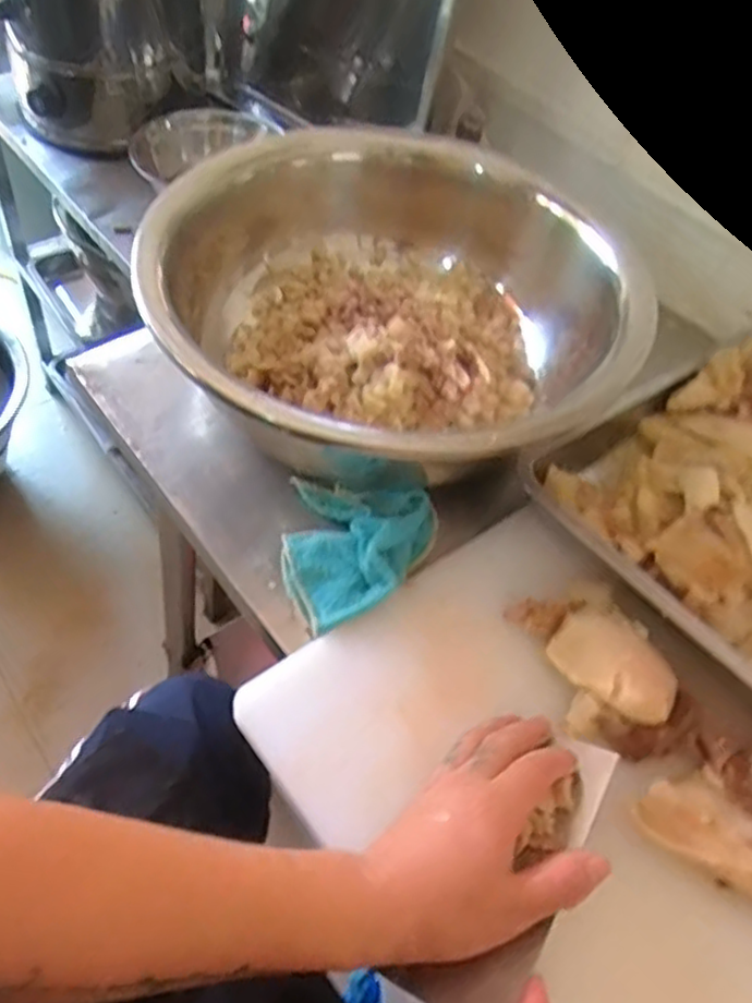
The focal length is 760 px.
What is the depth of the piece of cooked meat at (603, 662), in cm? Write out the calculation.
Edges: (572, 588), (663, 755)
True size: about 13.2 cm
Size in pixels = sqrt((663 - 572)^2 + (755 - 588)^2) = 190 px
Distance from the camera = focal length * true size / size in pixels = 760 * 13.2 / 190 = 52.8 cm
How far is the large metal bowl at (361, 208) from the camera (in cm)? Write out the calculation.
Edges: (135, 304), (659, 304)
True size: about 46.8 cm
Size in pixels = 659 - 135 = 524 px
Distance from the camera = focal length * true size / size in pixels = 760 * 46.8 / 524 = 67.9 cm
